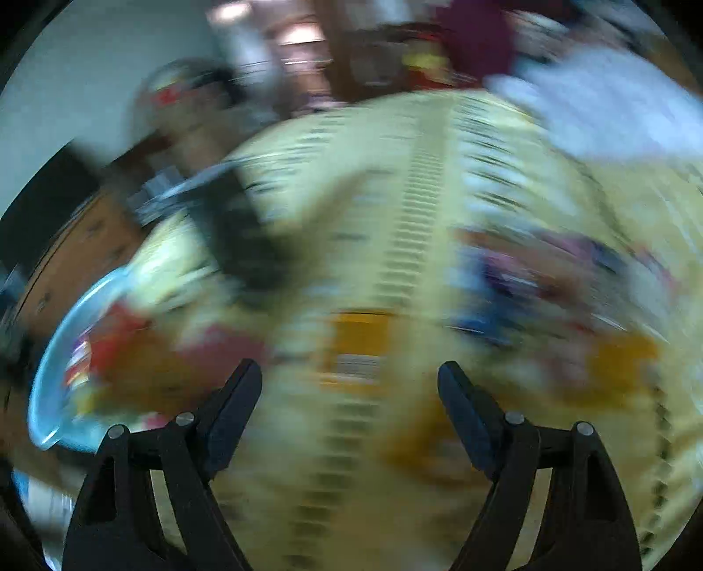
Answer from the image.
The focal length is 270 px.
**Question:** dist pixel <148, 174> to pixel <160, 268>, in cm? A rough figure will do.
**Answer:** 134

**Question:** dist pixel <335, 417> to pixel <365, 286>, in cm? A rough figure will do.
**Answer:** 15

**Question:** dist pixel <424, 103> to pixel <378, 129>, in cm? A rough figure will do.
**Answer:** 28

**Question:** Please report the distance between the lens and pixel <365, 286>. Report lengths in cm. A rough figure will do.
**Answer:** 31

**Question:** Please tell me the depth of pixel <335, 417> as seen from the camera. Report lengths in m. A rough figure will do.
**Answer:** 0.22

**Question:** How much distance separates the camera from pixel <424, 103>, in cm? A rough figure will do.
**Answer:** 72

